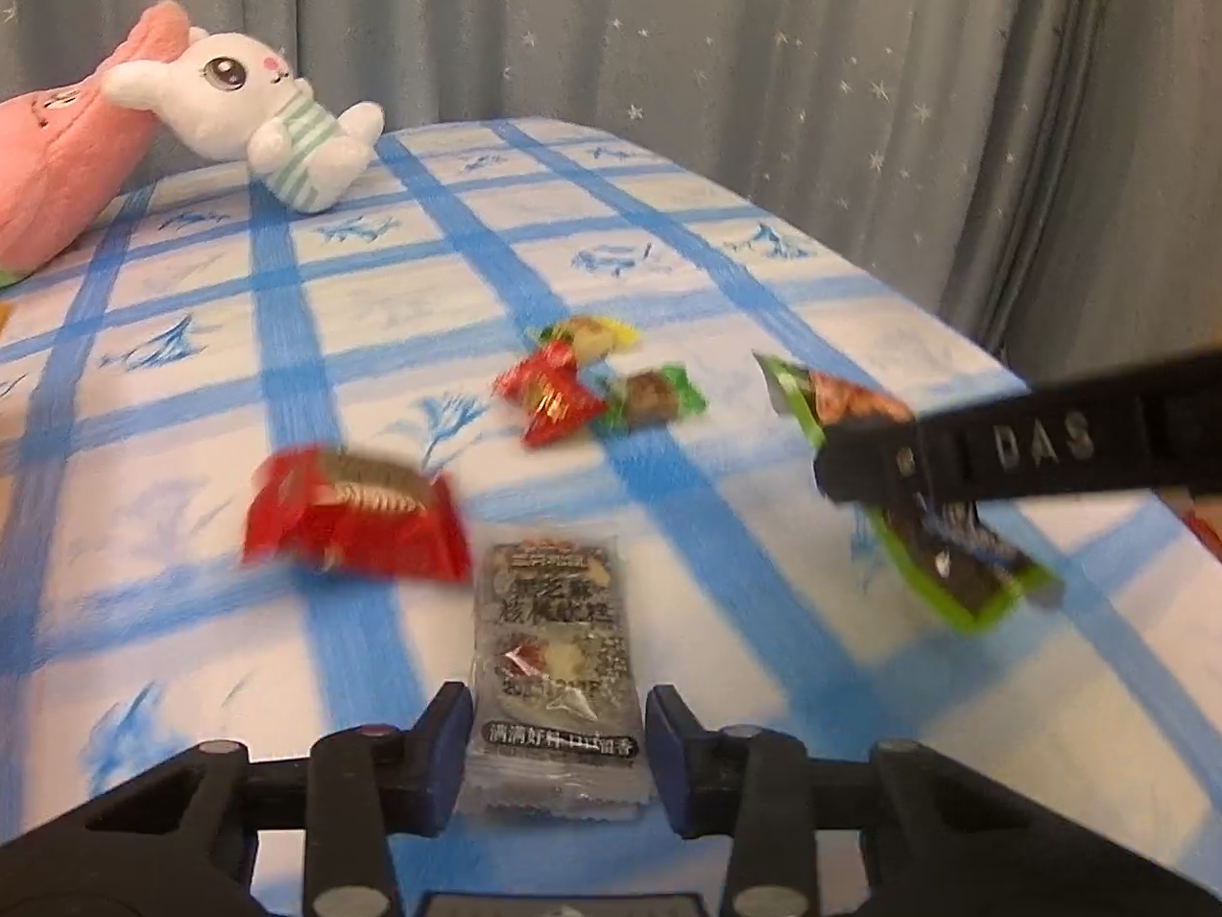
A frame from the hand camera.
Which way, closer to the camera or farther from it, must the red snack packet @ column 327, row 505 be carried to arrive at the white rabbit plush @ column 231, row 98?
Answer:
farther
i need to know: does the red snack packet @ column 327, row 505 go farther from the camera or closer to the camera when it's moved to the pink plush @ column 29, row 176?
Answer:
farther
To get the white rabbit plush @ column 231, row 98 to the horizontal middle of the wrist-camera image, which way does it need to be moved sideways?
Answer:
right
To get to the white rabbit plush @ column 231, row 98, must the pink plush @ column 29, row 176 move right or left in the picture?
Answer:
right
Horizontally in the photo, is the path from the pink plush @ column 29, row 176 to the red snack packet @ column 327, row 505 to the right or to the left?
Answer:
right
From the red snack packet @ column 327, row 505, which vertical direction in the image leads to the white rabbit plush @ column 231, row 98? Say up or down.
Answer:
up
